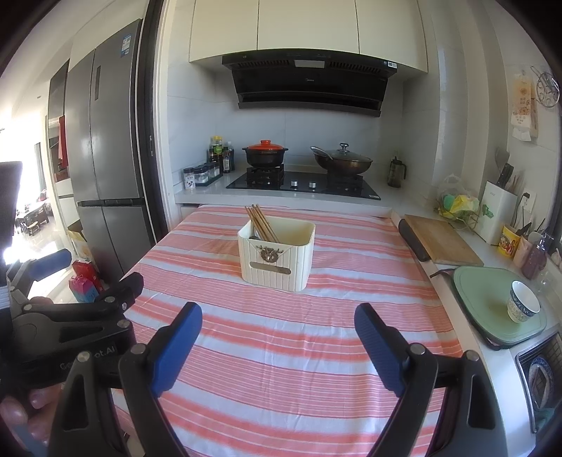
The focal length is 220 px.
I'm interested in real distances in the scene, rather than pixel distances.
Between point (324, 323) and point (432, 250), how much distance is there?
392 millimetres

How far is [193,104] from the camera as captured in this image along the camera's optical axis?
0.961 m

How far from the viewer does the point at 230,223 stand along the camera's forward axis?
2.607 feet

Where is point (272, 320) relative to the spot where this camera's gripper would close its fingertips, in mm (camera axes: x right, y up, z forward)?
(-11, -120, 290)

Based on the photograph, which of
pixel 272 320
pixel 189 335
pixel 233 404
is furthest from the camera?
pixel 272 320

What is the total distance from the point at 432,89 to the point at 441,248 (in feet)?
2.722

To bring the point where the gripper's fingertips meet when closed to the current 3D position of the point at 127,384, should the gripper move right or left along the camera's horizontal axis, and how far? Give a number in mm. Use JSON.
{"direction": "left", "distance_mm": 56}

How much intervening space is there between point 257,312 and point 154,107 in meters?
0.929

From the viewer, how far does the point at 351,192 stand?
3.264ft

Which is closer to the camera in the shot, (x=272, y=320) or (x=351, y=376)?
(x=351, y=376)

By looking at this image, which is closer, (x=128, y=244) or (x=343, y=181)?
(x=343, y=181)

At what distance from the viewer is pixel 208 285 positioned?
50.2 centimetres

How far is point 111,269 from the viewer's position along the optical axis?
1305 millimetres

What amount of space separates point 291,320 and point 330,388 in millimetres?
166

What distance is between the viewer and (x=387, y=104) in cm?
105.7

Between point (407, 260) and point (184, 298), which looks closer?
point (184, 298)

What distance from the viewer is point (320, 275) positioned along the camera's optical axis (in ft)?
1.779

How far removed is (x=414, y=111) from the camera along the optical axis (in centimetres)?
88.9

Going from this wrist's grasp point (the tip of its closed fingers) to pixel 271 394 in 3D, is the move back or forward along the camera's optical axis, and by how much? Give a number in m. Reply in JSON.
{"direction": "forward", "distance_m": 0.151}

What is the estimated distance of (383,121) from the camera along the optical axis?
112.1cm

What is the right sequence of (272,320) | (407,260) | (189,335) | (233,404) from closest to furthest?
(189,335)
(233,404)
(272,320)
(407,260)

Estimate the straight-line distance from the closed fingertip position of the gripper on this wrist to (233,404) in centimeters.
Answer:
25.7

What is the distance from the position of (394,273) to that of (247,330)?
0.423 m

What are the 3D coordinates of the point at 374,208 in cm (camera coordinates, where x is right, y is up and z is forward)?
(41.9, 15.0, 85.6)

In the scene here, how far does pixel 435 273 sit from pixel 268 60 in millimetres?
1163

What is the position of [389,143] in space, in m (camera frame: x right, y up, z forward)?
(0.741, 0.661, 1.185)

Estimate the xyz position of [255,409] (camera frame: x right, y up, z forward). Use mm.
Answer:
(-32, -250, 254)
